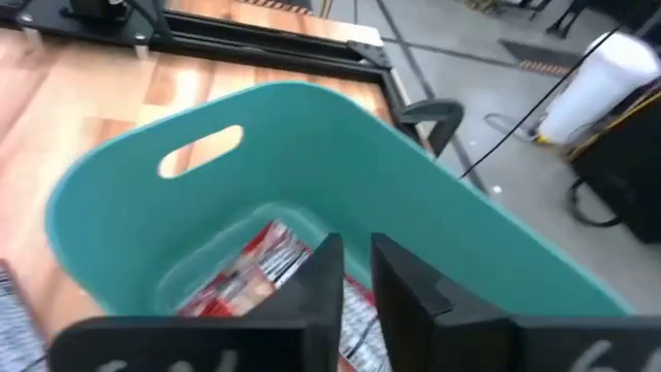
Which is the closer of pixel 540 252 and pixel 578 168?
pixel 540 252

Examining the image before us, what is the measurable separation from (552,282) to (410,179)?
0.334 feet

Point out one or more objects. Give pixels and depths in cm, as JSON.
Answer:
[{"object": "red popcorn bag", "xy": [261, 261], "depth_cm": 22.5}]

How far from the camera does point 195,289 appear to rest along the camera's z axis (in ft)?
0.786

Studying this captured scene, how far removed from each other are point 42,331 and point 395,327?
0.760ft

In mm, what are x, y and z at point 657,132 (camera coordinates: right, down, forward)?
(1602, -268, 1618)

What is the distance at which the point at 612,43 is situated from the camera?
187.4 centimetres

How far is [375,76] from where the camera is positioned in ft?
1.592

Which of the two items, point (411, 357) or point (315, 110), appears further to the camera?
point (315, 110)

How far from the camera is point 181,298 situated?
9.25 inches

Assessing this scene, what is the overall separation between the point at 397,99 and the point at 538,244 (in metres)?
0.304

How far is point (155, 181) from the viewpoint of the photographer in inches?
7.67

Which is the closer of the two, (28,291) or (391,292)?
(391,292)

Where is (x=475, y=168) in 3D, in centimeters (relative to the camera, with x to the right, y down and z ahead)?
(81.4, -10.4, 184.1)

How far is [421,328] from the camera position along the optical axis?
0.211 feet

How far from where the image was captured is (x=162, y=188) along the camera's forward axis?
20.2cm

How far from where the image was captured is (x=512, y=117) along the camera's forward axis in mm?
2339

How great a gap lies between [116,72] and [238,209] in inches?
9.42
